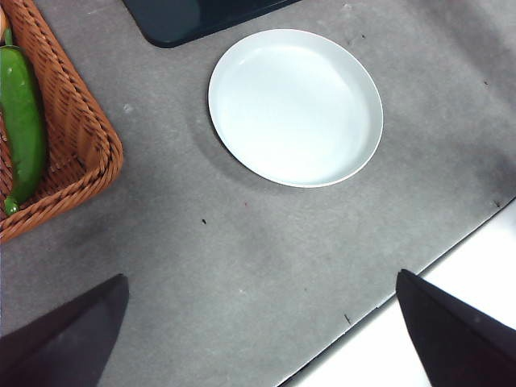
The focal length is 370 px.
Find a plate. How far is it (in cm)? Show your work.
Location: (296, 107)
Edge pixels: (212, 71), (377, 144)
Span in pixels = sqrt((377 - 212)^2 + (144 - 71)^2) = 180 px
Physical span: about 18.8 cm
Depth = focal length * physical span / span in pixels = 370 * 18.8 / 180 = 38.6 cm
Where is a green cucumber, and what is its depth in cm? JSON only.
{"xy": [20, 121], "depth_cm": 30.5}
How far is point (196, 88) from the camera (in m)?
0.386
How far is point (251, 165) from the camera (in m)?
0.362
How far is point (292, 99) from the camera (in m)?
0.399
